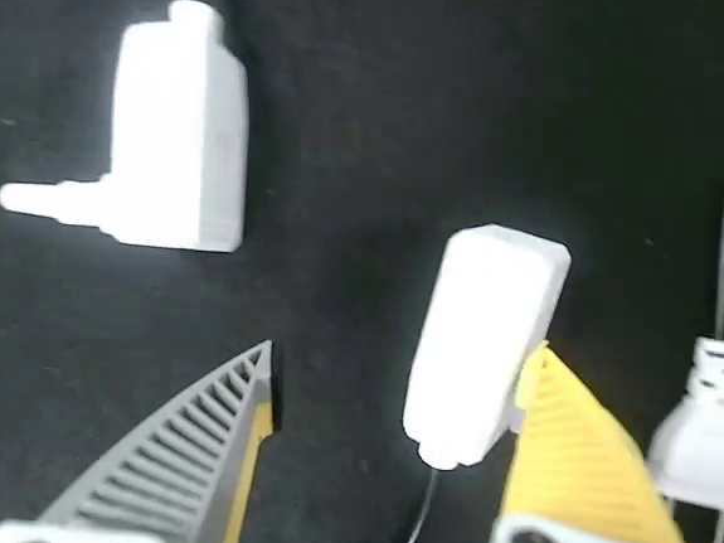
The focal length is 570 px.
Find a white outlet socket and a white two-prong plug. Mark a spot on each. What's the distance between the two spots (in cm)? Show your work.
White outlet socket: pixel (479, 342), depth ≈ 12.8 cm
White two-prong plug: pixel (695, 418), depth ≈ 13.5 cm
Gap across the image ≈ 5.6 cm
Depth gap = 13.5 - 12.8 = 0.7 cm
Distance = √(gap across the image² + depth gap²) = √(5.6² + 0.7²) = 5.6 cm
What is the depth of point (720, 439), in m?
0.13
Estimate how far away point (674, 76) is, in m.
0.14
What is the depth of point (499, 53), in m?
0.14
